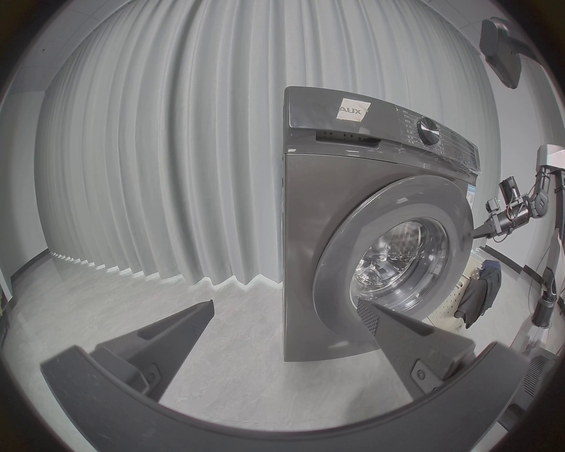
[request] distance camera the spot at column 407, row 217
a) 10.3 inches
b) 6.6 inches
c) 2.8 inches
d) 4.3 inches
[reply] a
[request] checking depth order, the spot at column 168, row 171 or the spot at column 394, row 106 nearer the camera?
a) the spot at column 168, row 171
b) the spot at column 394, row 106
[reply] b
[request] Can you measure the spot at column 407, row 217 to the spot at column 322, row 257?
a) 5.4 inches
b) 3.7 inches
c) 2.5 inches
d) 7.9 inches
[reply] d
